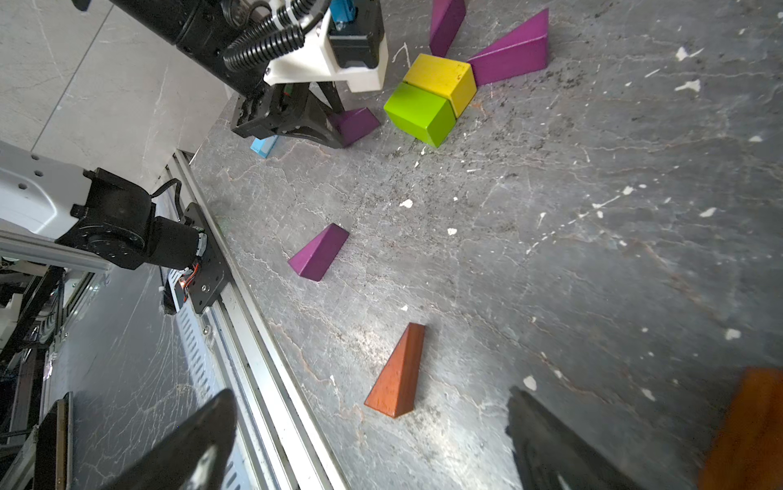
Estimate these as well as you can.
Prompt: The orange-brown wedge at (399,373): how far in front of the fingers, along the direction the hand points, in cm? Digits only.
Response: 6.9

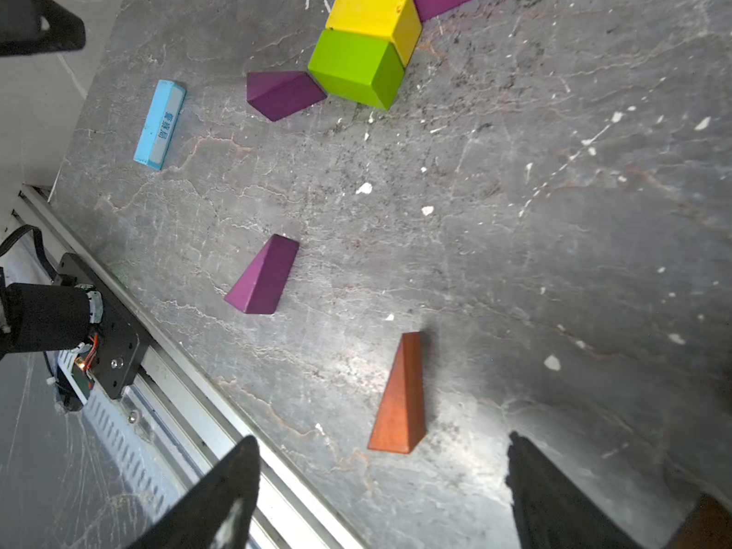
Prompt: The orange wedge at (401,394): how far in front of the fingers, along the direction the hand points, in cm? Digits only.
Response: 6.1

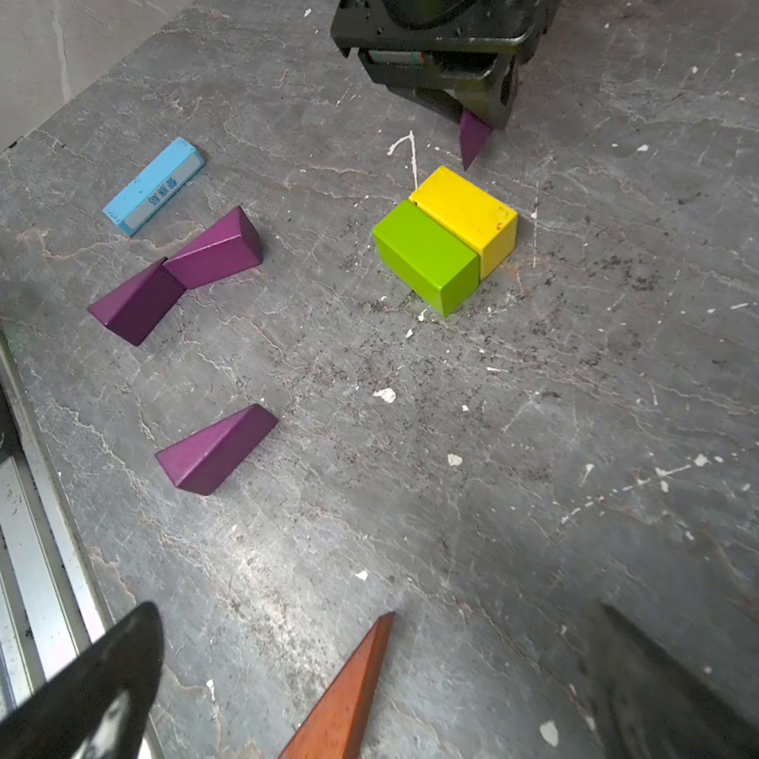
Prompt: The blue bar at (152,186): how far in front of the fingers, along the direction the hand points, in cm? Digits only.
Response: 30.3

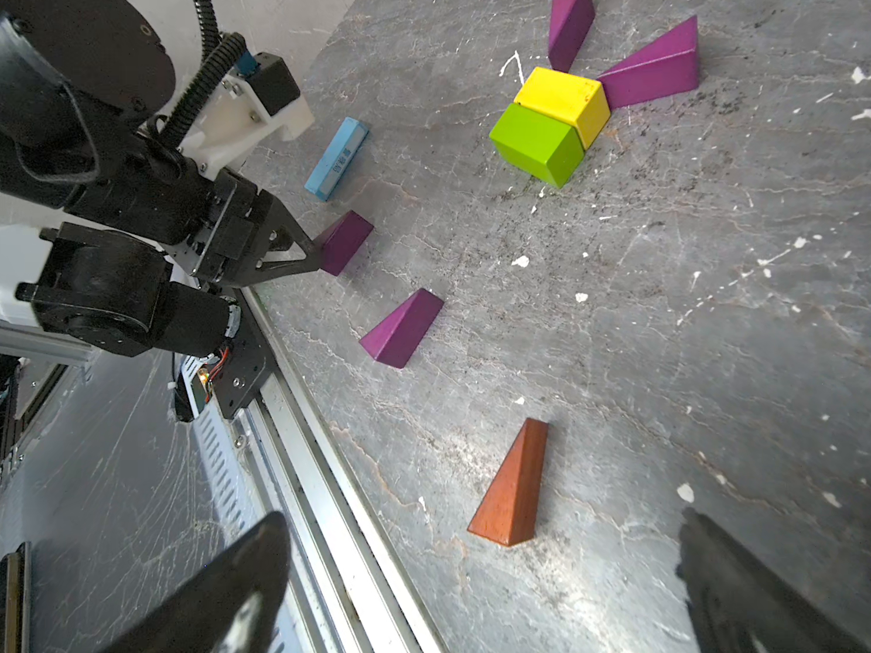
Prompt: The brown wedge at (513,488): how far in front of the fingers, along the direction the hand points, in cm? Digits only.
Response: 7.9

